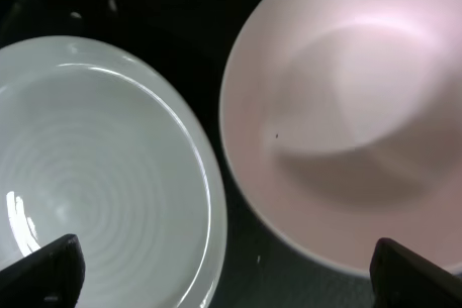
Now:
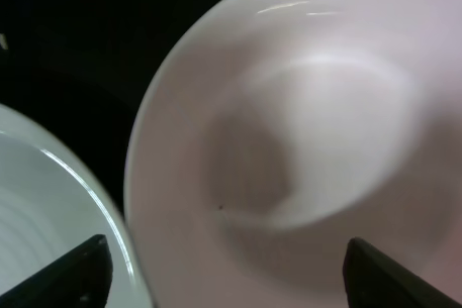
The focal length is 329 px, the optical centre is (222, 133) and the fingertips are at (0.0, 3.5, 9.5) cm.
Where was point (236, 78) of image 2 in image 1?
[296, 35]
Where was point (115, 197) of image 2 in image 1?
[205, 127]
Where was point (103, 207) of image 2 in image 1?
[186, 130]
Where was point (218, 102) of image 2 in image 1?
[282, 53]
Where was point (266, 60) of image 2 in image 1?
[320, 21]
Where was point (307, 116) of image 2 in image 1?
[350, 67]
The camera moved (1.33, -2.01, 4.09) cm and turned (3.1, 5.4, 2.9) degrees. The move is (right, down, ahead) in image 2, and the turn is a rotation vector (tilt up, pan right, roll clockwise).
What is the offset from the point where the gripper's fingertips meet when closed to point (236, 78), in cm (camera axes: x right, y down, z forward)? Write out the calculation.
In image 1: (296, 35)
Lens distortion: small
Corrected for the turn = (296, 35) rotated by (-3.1, -5.4, -2.9) degrees = (259, 53)
Disparity in y = 53 - 78 = -25 px
Pixels from centre = 53 - 133 = -80 px
Depth = (focal length * move down - pixels from centre * move ahead) / disparity = (329 * (-2.01) - (-80) * 4.09) / (-25) = (-661.29 - (-327.2)) / (-25) = -334.09 / (-25) = 13.4 cm
Right of the camera = (x - centre x) * depth / focal length = (236 - 222) * 13.4 / 329 = 0.6 cm
Down from the camera = (y - centre y) * depth / focal length = (78 - 133) * 13.4 / 329 = -2.2 cm
From the fingertips = (right, down, depth) - fingertips = (0.6, -2.2, 13.4) - (0.0, 3.5, 9.5) = (0.6, -5.7, 3.9) cm
Between the fingers? no
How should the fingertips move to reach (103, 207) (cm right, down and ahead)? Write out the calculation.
In image 1: (186, 130)
Lens distortion: small
Corrected for the turn = (186, 130) rotated by (-3.1, -5.4, -2.9) degrees = (154, 151)
Disparity in y = 151 - 207 = -56 px
Pixels from centre = 151 - 133 = 18 px
Depth = (focal length * move down - pixels from centre * move ahead) / disparity = (329 * (-2.01) - 18 * 4.09) / (-56) = (-661.29 - 73.62) / (-56) = -734.91 / (-56) = 13.1 cm
Right of the camera = (x - centre x) * depth / focal length = (103 - 222) * 13.1 / 329 = -4.7 cm
Down from the camera = (y - centre y) * depth / focal length = (207 - 133) * 13.1 / 329 = 2.9 cm
From the fingertips = (right, down, depth) - fingertips = (-4.7, 2.9, 13.1) - (0.0, 3.5, 9.5) = (-4.7, -0.6, 3.6) cm
Between the fingers? no
